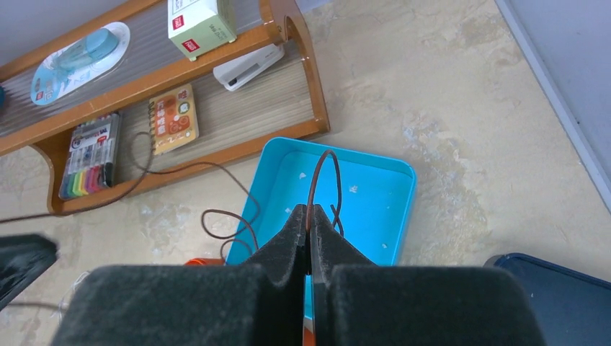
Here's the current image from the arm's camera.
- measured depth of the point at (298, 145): 0.400 metres
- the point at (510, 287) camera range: 0.033 metres
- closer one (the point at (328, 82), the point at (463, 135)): the point at (463, 135)
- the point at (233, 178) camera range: 0.457 metres
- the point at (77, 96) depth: 0.376 metres
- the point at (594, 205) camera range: 0.311 metres
